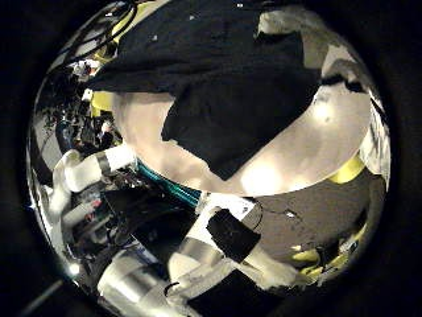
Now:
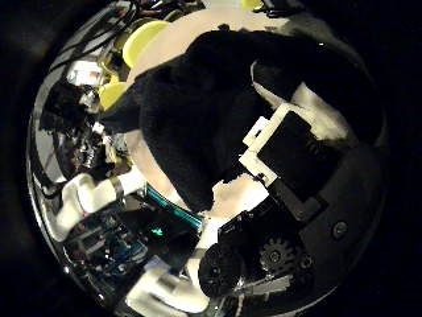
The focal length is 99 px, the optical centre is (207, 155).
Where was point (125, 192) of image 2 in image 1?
[113, 167]
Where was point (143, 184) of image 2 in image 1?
[133, 157]
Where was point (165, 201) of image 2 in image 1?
[157, 175]
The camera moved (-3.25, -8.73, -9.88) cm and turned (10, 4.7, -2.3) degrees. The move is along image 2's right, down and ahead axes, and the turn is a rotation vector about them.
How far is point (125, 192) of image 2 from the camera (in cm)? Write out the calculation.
In image 1: (113, 167)
Lens distortion: too large to triangulate
Depth ≈ 35.3 cm
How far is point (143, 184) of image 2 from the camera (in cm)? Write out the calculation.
In image 1: (133, 157)
Lens distortion: too large to triangulate
Depth ≈ 44.1 cm
